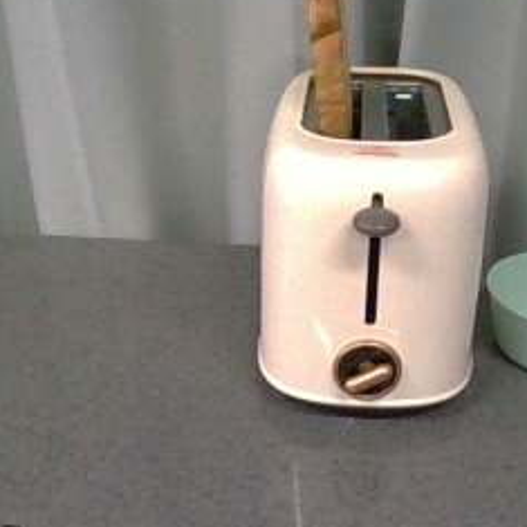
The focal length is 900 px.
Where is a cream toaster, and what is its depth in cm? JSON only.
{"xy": [375, 216], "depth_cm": 45.9}
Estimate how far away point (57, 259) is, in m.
0.759
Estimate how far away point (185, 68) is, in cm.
72.2
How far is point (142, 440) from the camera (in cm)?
53.2
